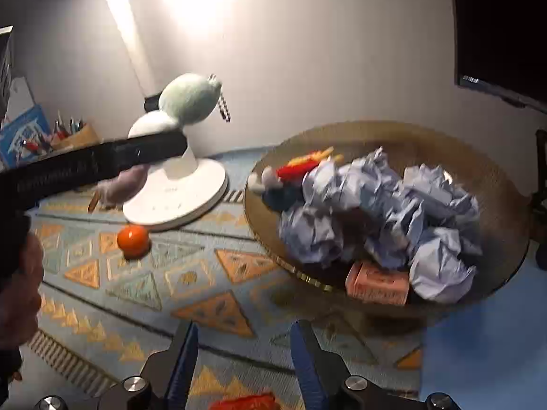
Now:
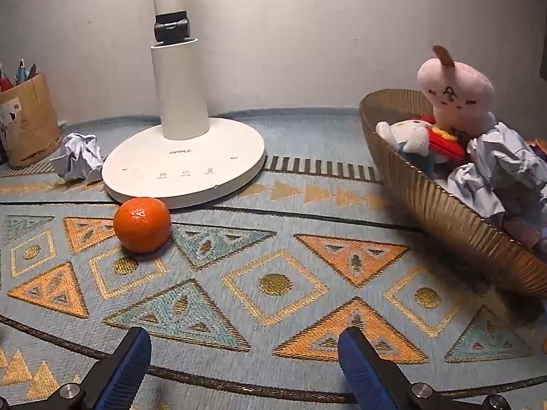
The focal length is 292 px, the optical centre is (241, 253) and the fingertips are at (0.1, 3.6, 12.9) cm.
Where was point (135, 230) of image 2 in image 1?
[126, 243]
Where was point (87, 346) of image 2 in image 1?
[94, 302]
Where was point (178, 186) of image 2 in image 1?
[161, 215]
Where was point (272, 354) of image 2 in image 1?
[170, 314]
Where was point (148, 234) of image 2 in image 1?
[132, 246]
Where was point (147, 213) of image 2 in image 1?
[133, 234]
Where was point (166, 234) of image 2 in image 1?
[145, 246]
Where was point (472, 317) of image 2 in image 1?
[315, 318]
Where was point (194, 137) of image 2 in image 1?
[184, 177]
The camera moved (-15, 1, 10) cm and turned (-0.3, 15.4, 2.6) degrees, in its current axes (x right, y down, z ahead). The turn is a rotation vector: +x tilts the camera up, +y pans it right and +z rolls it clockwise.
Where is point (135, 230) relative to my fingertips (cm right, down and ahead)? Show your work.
Match in image 1: (126, 243)
Lens distortion: too large to triangulate
Depth by eye ≈ 17.5 cm
Right of the camera ≈ -6.7 cm
Down from the camera ≈ -1.5 cm
From the fingertips = (right, down, depth) − fingertips = (-6.7, -1.5, 17.5) − (0.1, 3.6, 12.9) = (-6.8, -5.1, 4.6) cm
Between the fingers? no
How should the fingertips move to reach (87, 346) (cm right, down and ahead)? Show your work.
Match in image 1: (94, 302)
Lens distortion: too large to triangulate
Depth by eye ≈ 14.6 cm
Right of the camera ≈ -9.0 cm
Down from the camera ≈ 5.3 cm
From the fingertips = (right, down, depth) − fingertips = (-9.0, 5.3, 14.6) − (0.1, 3.6, 12.9) = (-9.1, 1.7, 1.7) cm
Between the fingers? no
